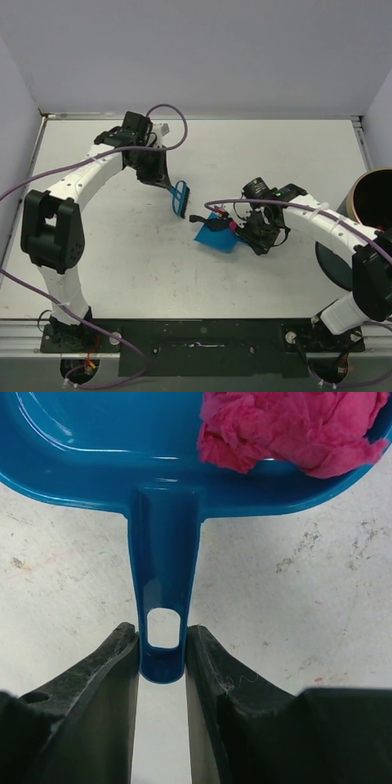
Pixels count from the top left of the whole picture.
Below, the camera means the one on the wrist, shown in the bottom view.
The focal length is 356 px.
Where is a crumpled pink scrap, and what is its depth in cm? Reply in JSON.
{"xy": [291, 427], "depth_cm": 8.1}
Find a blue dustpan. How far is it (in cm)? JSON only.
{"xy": [69, 441], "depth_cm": 11.1}
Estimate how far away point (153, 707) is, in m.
0.27
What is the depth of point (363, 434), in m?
0.08
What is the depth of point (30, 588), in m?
0.20
